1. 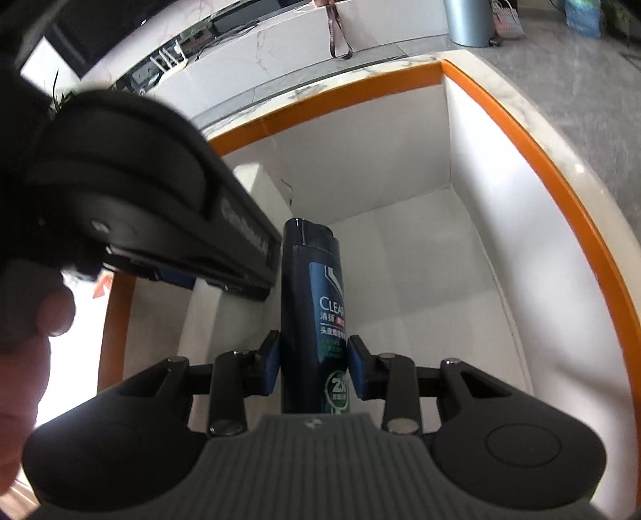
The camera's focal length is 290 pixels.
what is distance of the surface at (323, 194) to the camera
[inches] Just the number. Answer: 8.6
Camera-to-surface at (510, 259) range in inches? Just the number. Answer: 5.9
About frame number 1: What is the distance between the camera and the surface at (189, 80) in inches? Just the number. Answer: 50.5
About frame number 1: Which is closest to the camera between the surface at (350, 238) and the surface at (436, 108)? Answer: surface at (436, 108)
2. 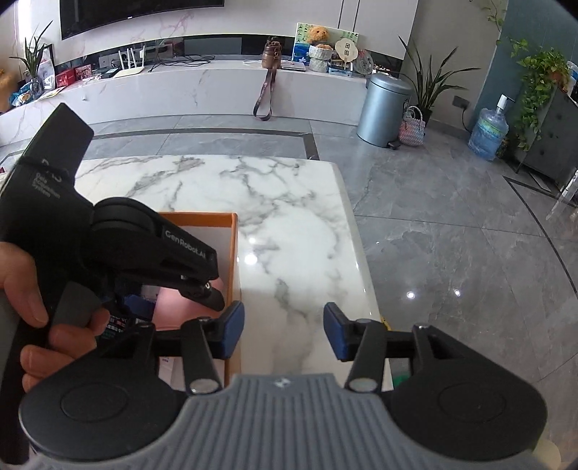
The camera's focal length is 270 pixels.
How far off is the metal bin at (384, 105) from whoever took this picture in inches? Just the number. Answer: 49.2
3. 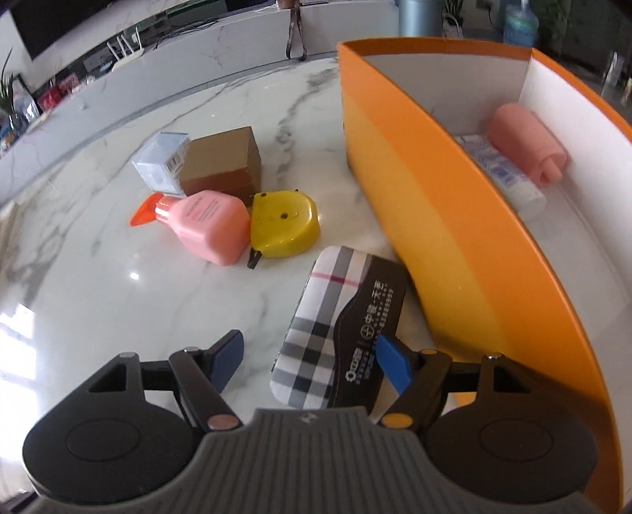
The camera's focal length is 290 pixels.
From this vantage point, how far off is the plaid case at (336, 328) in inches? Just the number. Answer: 6.4
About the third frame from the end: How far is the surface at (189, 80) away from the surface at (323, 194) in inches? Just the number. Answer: 62.8
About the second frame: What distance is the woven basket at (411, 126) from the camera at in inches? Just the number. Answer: 55.8
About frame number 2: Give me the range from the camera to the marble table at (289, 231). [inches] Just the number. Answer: 14.3
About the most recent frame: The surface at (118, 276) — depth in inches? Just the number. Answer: 9.0
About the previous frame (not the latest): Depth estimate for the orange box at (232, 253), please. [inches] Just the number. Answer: 7.2
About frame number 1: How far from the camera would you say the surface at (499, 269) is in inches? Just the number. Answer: 6.7
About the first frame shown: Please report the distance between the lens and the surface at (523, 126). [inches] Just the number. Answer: 8.9
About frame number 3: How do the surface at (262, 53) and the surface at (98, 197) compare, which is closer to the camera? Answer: surface at (98, 197)
